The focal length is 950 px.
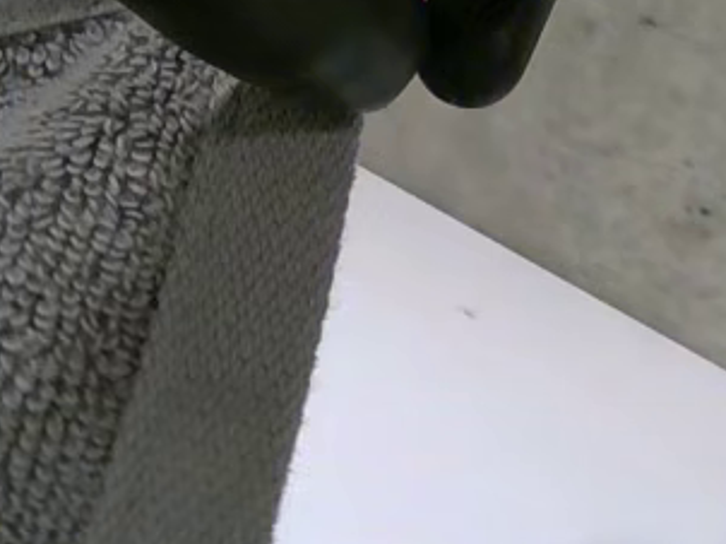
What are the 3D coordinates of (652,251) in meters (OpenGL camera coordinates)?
(0.174, 0.012, -0.557)

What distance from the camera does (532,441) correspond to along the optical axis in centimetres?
40.3

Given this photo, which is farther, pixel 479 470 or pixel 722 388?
pixel 722 388

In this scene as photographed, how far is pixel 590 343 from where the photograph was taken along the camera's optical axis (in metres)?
0.513

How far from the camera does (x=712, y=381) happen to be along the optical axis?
0.513 metres

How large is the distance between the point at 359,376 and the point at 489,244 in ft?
0.745

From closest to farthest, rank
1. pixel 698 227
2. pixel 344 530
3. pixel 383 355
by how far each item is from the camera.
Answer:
pixel 344 530, pixel 383 355, pixel 698 227

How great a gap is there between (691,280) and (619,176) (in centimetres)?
7.6

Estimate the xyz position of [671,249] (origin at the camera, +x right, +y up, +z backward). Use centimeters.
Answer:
(18.3, 1.3, -54.9)

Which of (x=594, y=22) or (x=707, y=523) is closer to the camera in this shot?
(x=707, y=523)

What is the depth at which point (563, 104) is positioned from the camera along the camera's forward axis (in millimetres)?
587

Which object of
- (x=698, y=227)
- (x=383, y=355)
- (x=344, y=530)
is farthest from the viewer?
(x=698, y=227)

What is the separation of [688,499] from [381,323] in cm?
15.9

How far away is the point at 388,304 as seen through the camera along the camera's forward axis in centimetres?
48.3

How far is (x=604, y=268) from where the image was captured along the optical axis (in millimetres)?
579

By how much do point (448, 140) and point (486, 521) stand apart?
0.349 m

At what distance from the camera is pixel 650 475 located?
1.330 feet

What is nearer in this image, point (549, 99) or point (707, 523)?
point (707, 523)

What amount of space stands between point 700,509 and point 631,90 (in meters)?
0.266

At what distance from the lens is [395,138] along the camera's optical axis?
26.67 inches

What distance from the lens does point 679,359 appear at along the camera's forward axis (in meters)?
0.525

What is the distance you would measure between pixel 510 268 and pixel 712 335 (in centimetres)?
12.6

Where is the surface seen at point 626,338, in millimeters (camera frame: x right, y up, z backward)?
(149, -37, -532)
